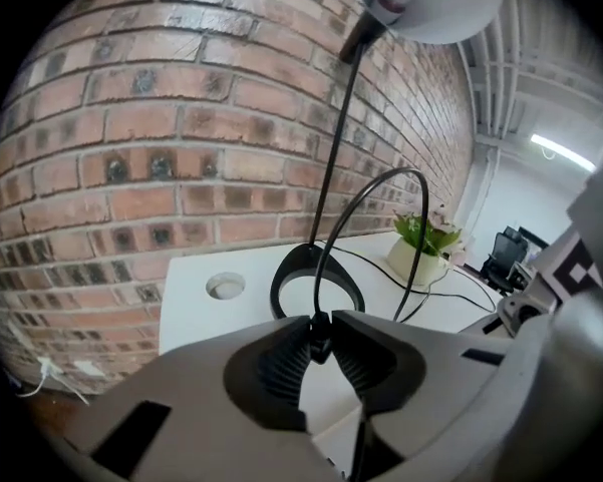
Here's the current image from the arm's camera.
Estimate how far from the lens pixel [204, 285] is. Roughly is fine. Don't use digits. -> twenty centimetres
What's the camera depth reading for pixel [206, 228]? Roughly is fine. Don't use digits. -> twenty-five centimetres
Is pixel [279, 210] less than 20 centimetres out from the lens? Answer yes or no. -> no
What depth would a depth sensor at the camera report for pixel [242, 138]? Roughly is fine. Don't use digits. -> twenty-one centimetres
